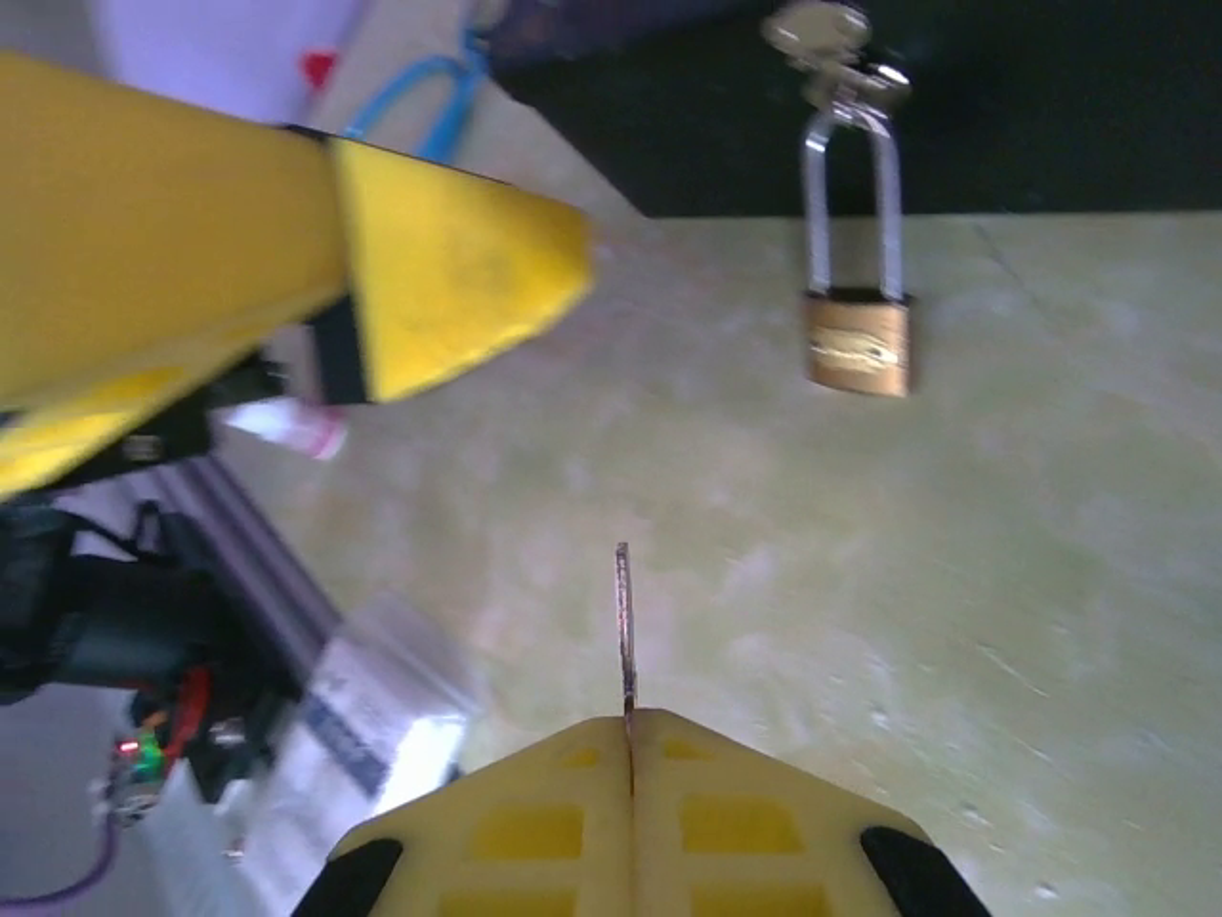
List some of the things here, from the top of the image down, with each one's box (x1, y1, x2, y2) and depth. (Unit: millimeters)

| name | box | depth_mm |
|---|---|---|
| blue scissors | [342, 4, 487, 164] | 413 |
| red object | [300, 52, 338, 92] | 631 |
| brass padlock | [804, 99, 911, 397] | 195 |
| clear plastic bag | [241, 596, 481, 915] | 254 |

